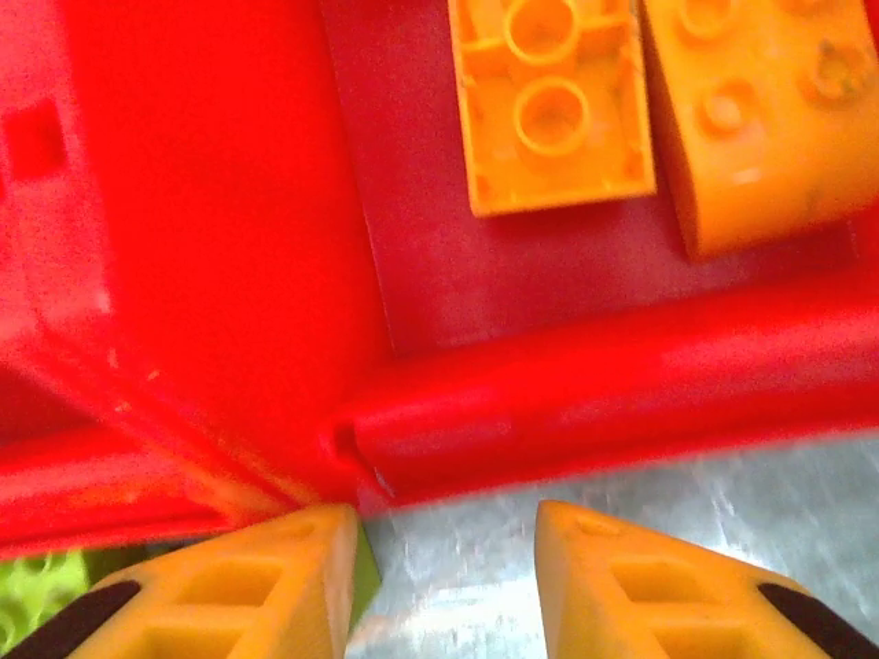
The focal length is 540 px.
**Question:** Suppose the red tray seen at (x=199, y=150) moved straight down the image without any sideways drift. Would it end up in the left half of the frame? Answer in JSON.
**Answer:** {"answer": "yes"}

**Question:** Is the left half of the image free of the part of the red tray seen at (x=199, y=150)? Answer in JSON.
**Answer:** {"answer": "no"}

